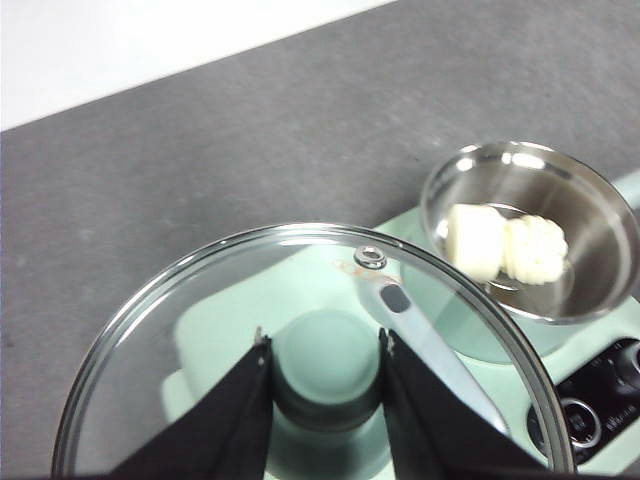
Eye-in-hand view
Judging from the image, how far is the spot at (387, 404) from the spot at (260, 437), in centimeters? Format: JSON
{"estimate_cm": 3.1}

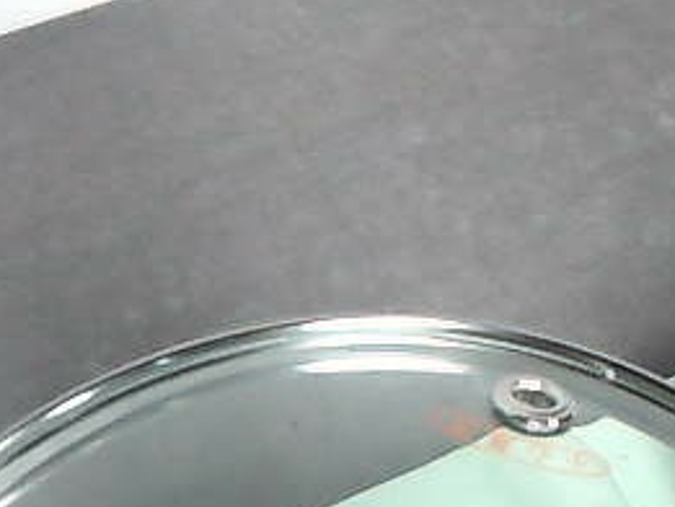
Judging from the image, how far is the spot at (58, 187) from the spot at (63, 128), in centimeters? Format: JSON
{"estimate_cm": 4.0}

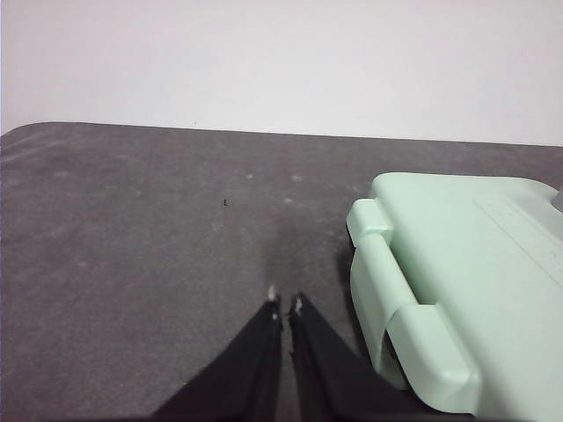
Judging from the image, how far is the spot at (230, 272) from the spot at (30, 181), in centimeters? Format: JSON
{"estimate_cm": 29.9}

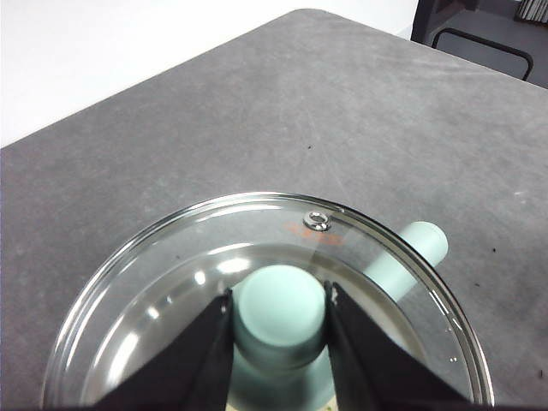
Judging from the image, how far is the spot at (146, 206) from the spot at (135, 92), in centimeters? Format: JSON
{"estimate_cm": 23.4}

